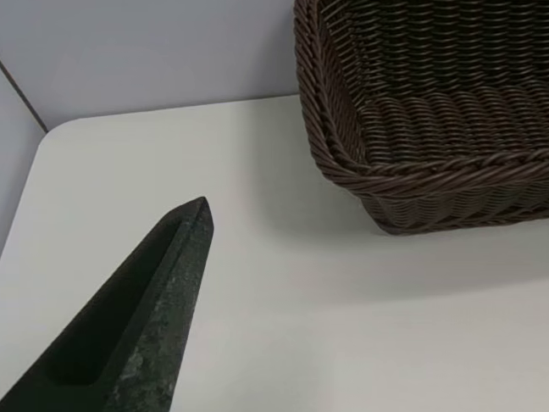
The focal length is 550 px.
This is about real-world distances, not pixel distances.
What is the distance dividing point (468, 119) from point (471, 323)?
170 mm

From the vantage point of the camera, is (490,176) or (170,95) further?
(170,95)

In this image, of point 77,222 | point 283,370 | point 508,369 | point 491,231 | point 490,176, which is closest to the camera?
point 490,176

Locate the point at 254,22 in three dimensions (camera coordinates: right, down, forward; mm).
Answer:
(-13, -139, 429)

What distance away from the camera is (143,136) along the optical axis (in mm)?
478

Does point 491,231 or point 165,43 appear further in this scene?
point 165,43

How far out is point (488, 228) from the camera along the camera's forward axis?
0.36 metres

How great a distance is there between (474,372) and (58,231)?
308mm

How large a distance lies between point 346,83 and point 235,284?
0.17 metres

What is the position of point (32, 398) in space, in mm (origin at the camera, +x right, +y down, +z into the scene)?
(-30, 24, 74)

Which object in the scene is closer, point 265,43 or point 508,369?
point 508,369

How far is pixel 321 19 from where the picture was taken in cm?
37.9

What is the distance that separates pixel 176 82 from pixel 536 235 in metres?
0.31

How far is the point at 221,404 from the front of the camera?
12.60 inches

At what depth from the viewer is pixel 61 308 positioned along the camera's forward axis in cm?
38.3

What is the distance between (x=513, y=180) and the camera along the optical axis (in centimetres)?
26.6

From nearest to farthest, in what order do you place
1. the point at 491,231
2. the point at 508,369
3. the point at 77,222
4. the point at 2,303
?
the point at 508,369 → the point at 491,231 → the point at 2,303 → the point at 77,222

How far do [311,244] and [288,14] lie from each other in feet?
0.58

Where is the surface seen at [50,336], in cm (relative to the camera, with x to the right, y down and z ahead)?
(-14.0, 8.3, 37.2)

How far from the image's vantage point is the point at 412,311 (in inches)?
13.08

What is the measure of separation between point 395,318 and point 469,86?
216 mm

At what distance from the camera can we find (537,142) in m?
0.38

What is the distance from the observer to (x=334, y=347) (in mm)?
328
